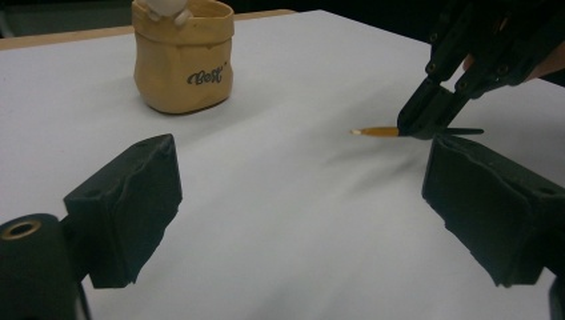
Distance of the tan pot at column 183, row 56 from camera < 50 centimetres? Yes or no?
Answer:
Yes.
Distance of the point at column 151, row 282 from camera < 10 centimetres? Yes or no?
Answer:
No.
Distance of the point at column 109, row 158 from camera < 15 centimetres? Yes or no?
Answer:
No.
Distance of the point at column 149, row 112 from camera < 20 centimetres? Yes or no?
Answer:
No.
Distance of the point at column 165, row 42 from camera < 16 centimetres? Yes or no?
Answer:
No.
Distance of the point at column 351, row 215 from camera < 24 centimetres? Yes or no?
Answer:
Yes.
